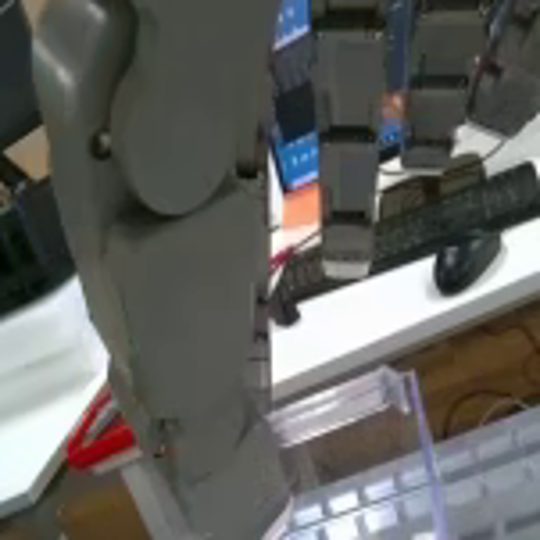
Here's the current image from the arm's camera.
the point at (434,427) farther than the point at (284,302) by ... 89.8 cm
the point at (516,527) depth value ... 24.0 cm
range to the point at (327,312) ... 73.1 cm
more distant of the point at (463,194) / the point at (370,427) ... the point at (463,194)
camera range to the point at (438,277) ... 60.3 cm
